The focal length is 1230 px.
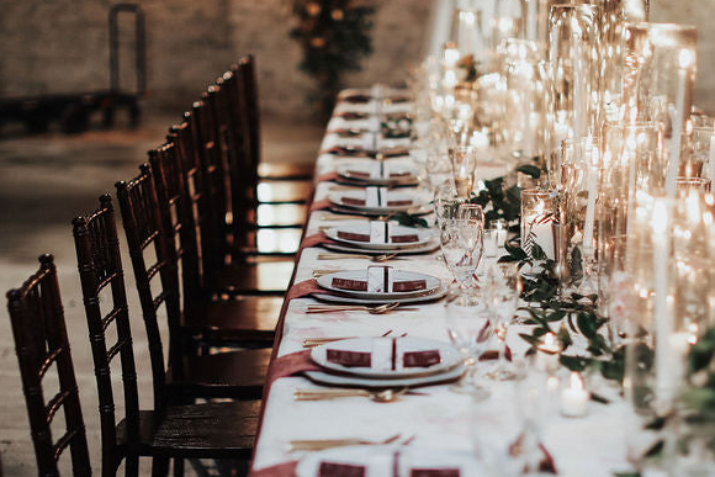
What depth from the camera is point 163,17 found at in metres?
11.0

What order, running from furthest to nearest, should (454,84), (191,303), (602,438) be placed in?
(454,84), (191,303), (602,438)

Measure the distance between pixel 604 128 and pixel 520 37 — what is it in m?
2.33

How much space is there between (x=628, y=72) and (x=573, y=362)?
1150mm

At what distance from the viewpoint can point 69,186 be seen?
8.24 m

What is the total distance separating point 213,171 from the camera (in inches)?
174

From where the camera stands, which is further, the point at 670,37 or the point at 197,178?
the point at 197,178

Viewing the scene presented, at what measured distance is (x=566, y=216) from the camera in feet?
8.03

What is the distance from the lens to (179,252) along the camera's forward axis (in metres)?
3.66

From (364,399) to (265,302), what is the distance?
1820 mm

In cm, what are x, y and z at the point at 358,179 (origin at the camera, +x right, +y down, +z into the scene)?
(0, -19, 390)

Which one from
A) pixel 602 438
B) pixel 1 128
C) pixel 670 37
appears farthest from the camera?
pixel 1 128

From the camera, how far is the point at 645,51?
2655mm

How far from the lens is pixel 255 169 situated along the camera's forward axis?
5662mm

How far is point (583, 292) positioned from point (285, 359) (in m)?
0.62

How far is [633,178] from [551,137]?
1132mm

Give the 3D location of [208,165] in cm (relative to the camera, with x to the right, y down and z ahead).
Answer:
(-52, -25, 433)

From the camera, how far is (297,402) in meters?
2.03

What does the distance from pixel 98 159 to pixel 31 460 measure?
574 cm

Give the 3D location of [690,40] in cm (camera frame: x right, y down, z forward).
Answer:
(67, -40, 246)

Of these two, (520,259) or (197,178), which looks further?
(197,178)

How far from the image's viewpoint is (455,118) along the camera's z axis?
13.7ft

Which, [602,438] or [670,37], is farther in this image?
[670,37]
